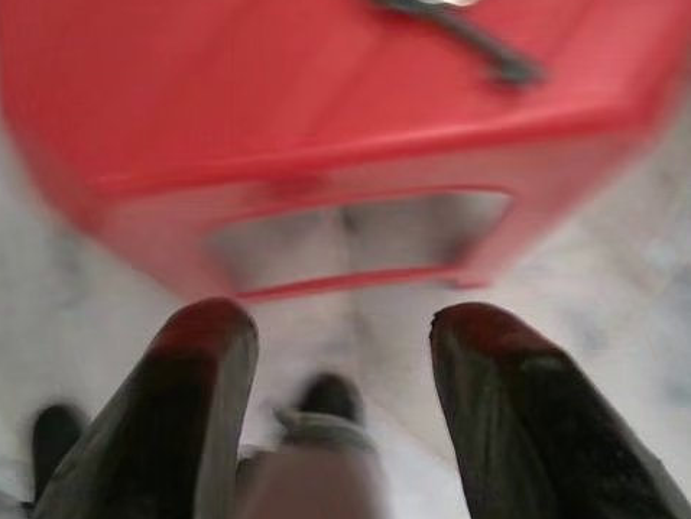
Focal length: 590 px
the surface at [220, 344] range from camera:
0.076 m
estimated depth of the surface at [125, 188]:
0.207 m
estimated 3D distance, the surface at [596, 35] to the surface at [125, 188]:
0.175 m
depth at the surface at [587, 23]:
0.211 m
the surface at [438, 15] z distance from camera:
0.206 m
